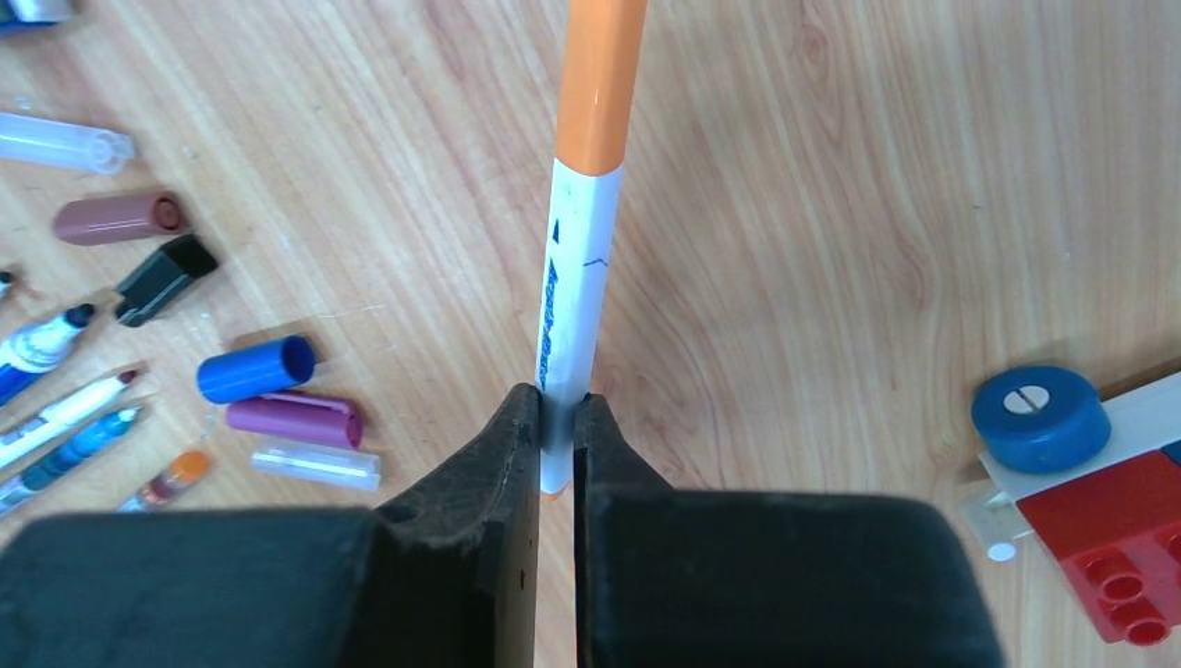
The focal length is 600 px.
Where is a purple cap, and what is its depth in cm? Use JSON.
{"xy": [297, 416], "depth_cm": 18.6}
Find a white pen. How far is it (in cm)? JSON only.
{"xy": [71, 409], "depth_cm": 19.6}
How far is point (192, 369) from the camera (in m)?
0.193
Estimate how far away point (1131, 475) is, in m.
0.136
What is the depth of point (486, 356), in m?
0.178
